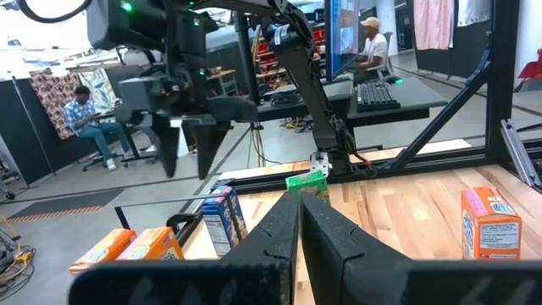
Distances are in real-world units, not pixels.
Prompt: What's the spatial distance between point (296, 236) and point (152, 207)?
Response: I get 305.4 cm.

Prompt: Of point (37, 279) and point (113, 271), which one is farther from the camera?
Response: Point (37, 279), by depth.

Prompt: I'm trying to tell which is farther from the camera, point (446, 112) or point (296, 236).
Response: It's point (446, 112).

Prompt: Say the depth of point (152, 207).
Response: About 280.9 cm from the camera.

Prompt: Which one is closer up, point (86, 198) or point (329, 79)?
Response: Point (329, 79) sits closer.

